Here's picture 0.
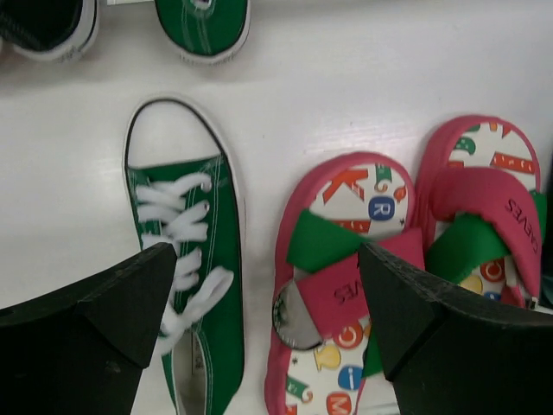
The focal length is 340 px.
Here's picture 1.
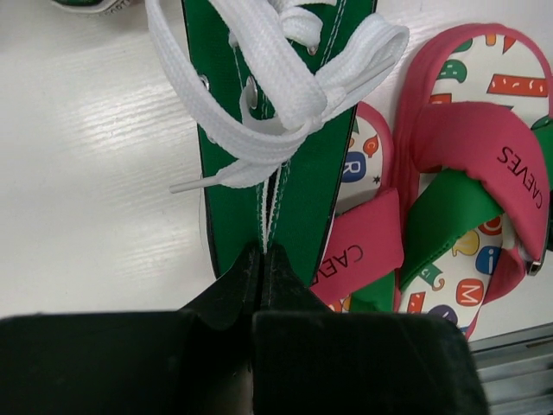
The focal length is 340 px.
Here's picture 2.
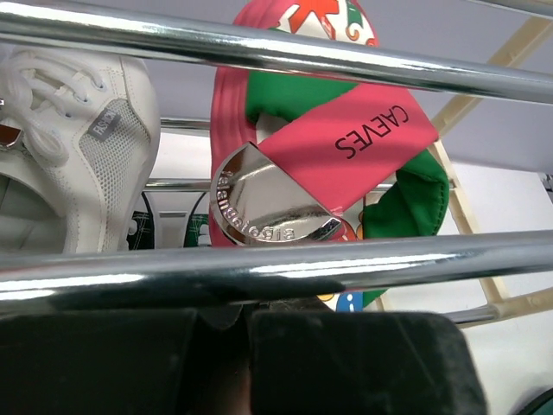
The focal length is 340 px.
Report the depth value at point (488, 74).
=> 0.102 metres
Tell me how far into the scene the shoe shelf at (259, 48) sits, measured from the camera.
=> 0.082 metres
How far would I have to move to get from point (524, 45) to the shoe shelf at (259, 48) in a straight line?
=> 0.256 metres
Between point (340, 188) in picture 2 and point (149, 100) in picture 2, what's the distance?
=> 0.161 metres
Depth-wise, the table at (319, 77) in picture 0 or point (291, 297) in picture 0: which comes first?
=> point (291, 297) in picture 0
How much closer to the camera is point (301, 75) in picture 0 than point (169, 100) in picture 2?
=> 0.146 metres
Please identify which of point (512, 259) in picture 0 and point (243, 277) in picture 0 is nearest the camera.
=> point (512, 259) in picture 0
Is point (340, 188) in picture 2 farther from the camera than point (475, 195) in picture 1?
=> no
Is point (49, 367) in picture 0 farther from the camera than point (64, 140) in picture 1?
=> no
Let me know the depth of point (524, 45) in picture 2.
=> 0.242 metres
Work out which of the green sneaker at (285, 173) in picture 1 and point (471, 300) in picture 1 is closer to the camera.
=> the green sneaker at (285, 173) in picture 1
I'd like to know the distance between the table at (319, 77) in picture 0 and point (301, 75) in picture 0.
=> 0.017 metres
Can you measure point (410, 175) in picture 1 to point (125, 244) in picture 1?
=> 0.225 metres
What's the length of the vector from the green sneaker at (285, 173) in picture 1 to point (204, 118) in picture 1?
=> 0.045 metres
